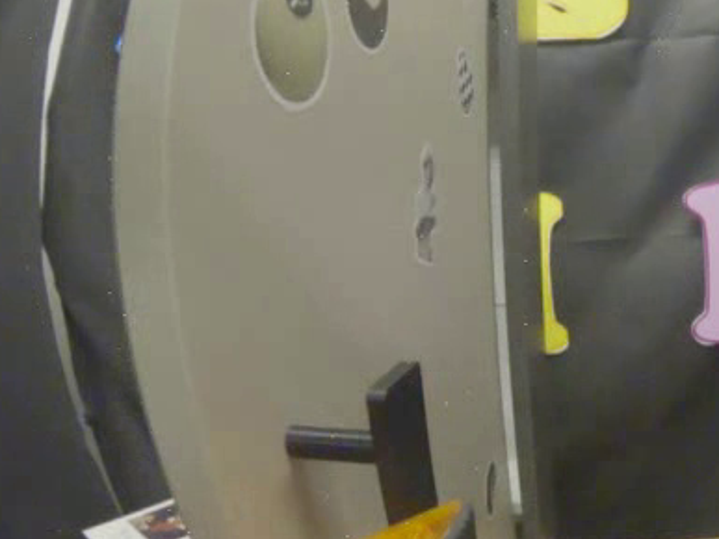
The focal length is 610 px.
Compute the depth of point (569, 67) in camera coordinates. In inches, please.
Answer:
36.6 inches
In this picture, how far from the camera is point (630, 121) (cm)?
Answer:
89.6 centimetres
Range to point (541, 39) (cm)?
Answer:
94.7 centimetres
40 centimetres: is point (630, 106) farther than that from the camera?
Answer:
Yes
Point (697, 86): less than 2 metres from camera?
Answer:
Yes
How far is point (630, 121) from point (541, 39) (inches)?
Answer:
9.0 inches
